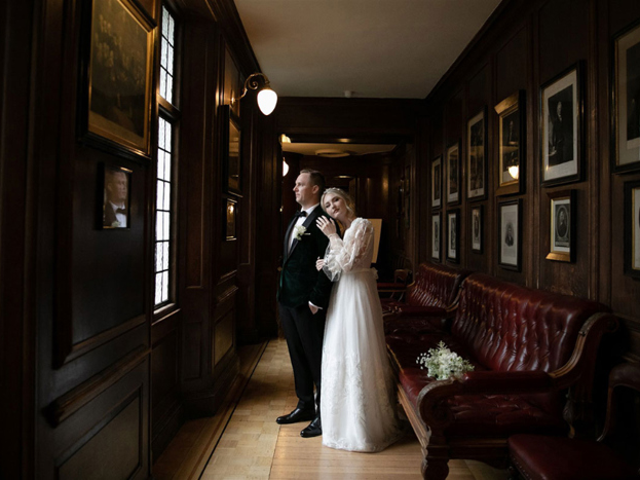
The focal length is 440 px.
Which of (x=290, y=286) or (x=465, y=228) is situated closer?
(x=290, y=286)

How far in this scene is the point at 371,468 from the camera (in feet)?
8.84

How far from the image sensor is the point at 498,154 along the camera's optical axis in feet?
13.1

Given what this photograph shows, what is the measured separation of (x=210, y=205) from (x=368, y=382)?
180 cm

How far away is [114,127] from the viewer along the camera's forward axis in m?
1.81

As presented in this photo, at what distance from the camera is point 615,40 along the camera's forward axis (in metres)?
2.39

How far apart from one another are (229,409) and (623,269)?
2.95 m

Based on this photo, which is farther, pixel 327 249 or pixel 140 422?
pixel 327 249

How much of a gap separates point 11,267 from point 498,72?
4137 mm

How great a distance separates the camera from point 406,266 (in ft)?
25.8

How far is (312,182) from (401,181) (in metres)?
6.18

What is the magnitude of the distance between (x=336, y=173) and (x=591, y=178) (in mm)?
8386

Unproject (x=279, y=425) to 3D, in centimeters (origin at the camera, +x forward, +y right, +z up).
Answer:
(335, -31, -141)

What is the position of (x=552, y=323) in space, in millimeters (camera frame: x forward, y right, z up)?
(2560, 1343, -481)

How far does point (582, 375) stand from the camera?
2265 mm

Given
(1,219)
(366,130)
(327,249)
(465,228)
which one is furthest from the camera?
(366,130)

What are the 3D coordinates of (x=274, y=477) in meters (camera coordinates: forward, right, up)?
(2.59, -0.27, -1.40)

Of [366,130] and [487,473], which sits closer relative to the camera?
[487,473]

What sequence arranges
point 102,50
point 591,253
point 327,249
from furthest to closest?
point 327,249, point 591,253, point 102,50

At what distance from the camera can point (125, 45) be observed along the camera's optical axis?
6.21ft

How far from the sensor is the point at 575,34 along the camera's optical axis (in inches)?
111

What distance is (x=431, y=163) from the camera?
6.42 metres

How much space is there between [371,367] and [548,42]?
2.63 meters
